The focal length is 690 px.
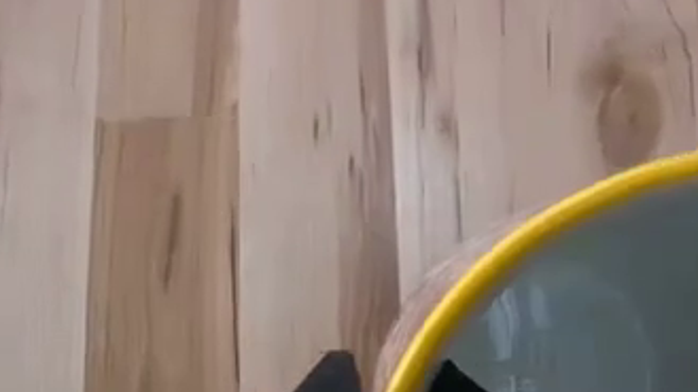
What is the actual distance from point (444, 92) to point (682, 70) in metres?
0.07

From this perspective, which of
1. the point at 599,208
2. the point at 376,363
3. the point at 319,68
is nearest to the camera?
the point at 599,208

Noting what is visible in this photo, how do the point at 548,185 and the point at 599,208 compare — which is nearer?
the point at 599,208

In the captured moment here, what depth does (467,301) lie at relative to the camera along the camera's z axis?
0.08 meters

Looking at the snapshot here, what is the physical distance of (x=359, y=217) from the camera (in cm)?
19.3

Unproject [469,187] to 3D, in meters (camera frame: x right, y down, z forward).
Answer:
(0.033, -0.002, 0.193)

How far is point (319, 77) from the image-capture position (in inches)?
8.13

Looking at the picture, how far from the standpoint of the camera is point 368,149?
199 mm

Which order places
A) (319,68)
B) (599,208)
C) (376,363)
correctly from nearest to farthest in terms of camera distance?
(599,208) → (376,363) → (319,68)

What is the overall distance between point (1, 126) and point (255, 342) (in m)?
0.10

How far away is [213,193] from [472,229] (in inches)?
2.90

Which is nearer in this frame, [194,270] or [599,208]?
[599,208]

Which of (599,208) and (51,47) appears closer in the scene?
(599,208)

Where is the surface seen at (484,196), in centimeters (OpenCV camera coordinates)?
(3.7, 0.0, 19.2)

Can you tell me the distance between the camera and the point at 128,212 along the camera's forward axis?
0.20 m

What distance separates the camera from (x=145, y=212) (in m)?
0.20

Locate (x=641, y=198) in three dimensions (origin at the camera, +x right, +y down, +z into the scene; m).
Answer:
(0.034, 0.000, 0.082)

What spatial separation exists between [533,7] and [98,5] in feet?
0.43

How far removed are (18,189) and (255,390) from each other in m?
0.09

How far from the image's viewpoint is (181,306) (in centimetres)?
18.9

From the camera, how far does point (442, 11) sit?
0.21m

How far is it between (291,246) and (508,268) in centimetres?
11.7

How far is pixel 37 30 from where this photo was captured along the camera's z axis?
0.714 ft
